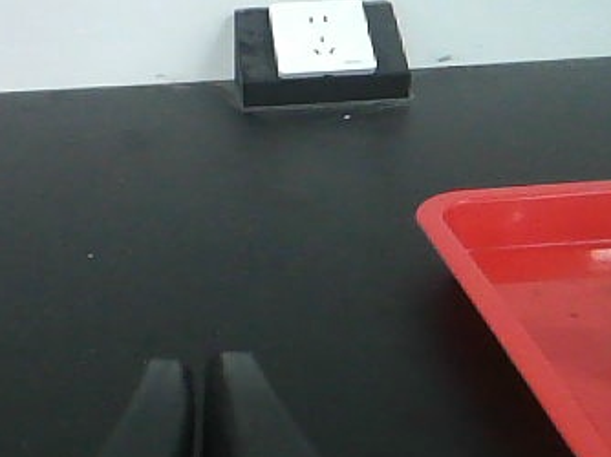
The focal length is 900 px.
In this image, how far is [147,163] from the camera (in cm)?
67.0

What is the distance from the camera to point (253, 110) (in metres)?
0.779

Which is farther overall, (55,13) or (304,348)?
(55,13)

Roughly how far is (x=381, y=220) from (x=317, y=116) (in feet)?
0.677

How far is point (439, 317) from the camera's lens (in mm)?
474

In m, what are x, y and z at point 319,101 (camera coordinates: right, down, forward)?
(0.012, -0.110, 0.786)

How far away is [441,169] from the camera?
0.659 meters

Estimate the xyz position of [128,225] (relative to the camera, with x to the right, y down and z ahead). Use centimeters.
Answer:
(-11.3, -0.2, 57.4)

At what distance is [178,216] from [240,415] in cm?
49.4

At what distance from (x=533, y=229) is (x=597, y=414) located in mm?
157

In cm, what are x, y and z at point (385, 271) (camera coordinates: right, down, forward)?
(4.4, 2.4, 51.8)

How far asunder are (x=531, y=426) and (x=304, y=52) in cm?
46.9

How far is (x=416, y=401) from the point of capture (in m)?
0.411

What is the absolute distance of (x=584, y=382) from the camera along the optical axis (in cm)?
42.2

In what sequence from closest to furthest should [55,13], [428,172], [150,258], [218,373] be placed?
1. [218,373]
2. [150,258]
3. [428,172]
4. [55,13]

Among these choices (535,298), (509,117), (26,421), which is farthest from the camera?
(509,117)

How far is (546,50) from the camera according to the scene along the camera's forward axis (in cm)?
90.0

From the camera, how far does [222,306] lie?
0.484m

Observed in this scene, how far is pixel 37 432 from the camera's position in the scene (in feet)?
1.271

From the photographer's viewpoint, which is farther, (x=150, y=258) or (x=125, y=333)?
(x=150, y=258)

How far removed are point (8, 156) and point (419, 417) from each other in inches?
16.47

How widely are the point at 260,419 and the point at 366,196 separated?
20.46 inches

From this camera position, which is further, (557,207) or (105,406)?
(557,207)
